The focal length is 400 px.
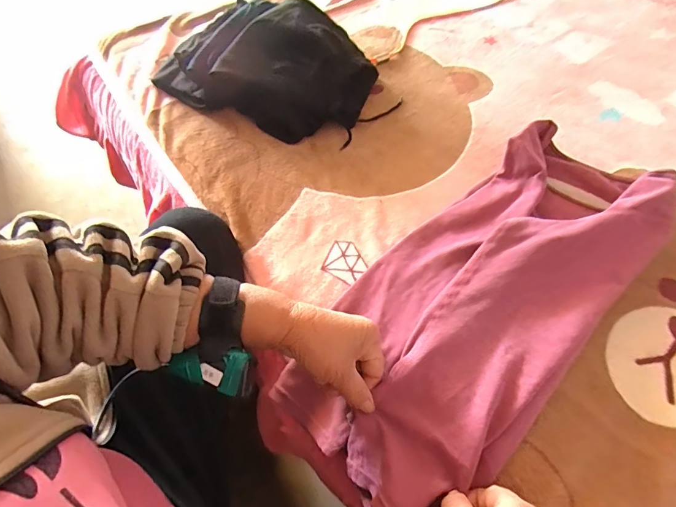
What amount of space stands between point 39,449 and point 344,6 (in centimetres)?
105.1

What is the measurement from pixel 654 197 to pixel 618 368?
221mm

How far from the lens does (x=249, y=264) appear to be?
0.517 meters

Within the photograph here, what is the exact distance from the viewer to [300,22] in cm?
69.7

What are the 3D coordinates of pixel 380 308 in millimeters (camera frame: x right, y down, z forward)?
(45, 59, 433)

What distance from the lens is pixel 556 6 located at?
95.2cm

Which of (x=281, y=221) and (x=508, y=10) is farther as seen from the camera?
(x=508, y=10)

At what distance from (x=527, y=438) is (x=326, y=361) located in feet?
0.636

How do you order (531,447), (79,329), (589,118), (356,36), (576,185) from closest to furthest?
(79,329) → (531,447) → (576,185) → (589,118) → (356,36)

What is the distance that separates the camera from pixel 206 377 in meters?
0.336

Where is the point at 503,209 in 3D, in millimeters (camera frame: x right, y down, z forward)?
(213, -57, 522)

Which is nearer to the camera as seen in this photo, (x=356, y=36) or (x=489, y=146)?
(x=489, y=146)

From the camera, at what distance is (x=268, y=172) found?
590 millimetres

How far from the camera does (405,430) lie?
14.07 inches

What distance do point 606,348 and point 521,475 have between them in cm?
16.7

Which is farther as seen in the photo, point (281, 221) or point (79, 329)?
point (281, 221)

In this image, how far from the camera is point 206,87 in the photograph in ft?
2.149

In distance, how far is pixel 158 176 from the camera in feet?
2.143

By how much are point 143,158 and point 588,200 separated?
2.329 feet

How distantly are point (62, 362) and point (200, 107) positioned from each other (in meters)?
0.503

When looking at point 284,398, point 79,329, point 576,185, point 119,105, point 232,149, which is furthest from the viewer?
point 119,105

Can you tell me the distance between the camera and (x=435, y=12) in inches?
38.50

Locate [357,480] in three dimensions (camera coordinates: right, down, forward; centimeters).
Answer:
(1.7, 20.3, 36.3)
